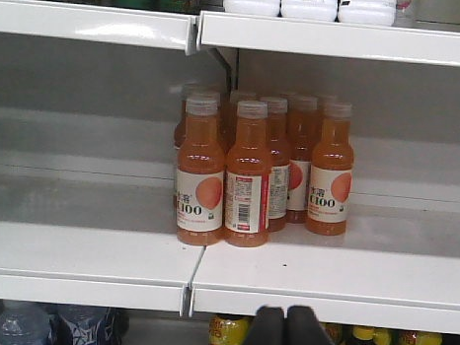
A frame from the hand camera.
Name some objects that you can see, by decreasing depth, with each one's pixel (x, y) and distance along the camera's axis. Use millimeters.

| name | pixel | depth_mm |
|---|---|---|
| orange juice bottle | [188, 89] | 810 |
| orange juice bottle | [302, 115] | 738 |
| orange juice bottle | [331, 177] | 714 |
| orange juice bottle | [278, 144] | 694 |
| orange juice bottle | [236, 96] | 689 |
| orange juice bottle | [249, 163] | 645 |
| orange juice bottle | [200, 170] | 637 |

